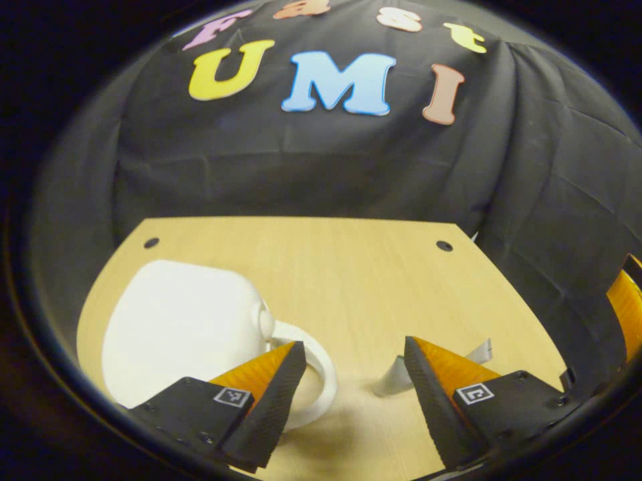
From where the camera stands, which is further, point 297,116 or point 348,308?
point 297,116

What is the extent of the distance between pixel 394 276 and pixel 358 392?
314mm

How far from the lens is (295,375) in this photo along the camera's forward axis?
0.375 ft

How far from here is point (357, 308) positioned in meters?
0.400

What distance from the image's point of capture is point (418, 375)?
91 mm

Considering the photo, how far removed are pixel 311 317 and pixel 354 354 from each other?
0.113 metres

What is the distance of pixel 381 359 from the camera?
295 millimetres

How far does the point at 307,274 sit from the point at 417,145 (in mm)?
713

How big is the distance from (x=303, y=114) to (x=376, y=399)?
3.084ft

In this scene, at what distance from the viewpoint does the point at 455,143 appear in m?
0.640

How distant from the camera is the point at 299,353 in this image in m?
0.137

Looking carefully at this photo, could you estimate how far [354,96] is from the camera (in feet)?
2.077

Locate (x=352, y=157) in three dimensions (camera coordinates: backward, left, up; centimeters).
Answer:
(-78.4, -11.4, 37.3)

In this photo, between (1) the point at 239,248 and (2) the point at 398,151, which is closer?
(1) the point at 239,248

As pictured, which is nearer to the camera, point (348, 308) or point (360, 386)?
point (360, 386)

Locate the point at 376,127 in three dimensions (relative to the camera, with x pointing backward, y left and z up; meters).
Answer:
(-0.708, -0.200, 0.507)

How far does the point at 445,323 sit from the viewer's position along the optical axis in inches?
13.63
